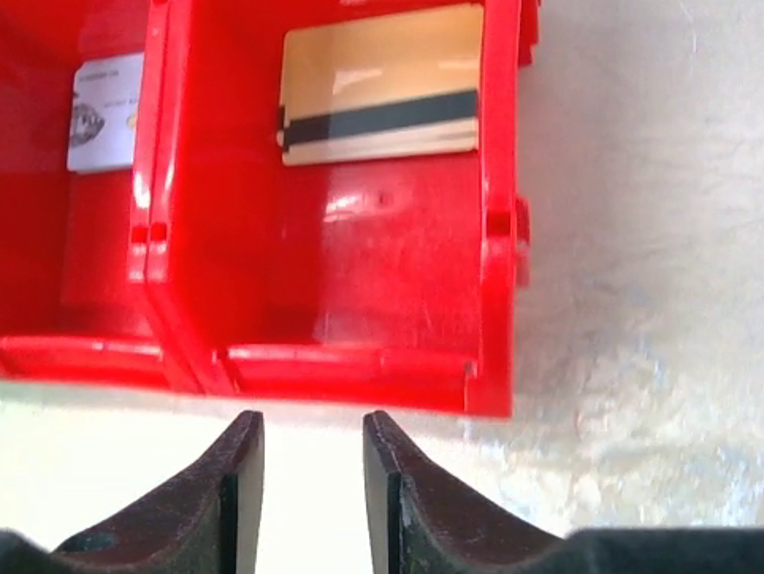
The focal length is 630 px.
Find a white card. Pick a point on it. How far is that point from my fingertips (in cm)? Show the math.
Where the fingertips would meet: pixel (313, 423), depth ≈ 15.0 cm
White card: pixel (108, 83), depth ≈ 31.3 cm
Ahead = object depth − fingertip depth = 31.3 − 15.0 = 16.3 cm
Right of the fingertips ≈ -10.5 cm
Down from the fingertips ≈ -15.5 cm
Distance = √(ahead² + right² + down²) = √(16.3² + (-10.5)² + (-15.5)²) = 24.8 cm
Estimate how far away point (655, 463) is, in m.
0.223
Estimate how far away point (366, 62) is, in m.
0.266
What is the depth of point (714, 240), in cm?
22.2
